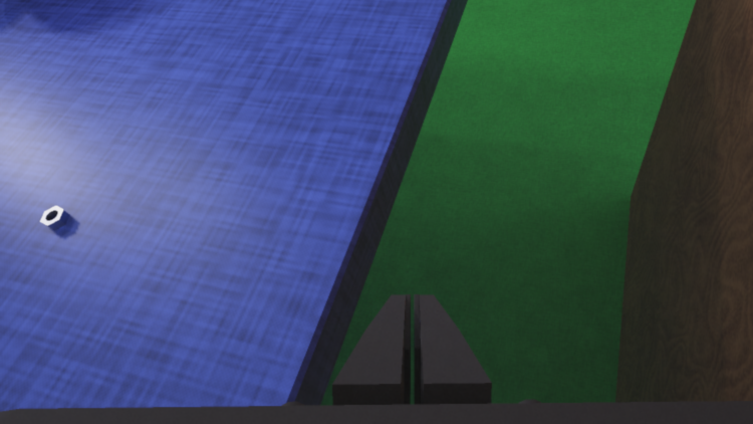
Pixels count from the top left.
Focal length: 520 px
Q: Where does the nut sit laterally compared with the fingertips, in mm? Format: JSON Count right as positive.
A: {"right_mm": -169}
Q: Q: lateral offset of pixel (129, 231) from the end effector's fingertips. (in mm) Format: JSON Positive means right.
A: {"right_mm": -132}
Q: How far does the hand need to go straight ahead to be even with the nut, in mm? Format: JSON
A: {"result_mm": 114}
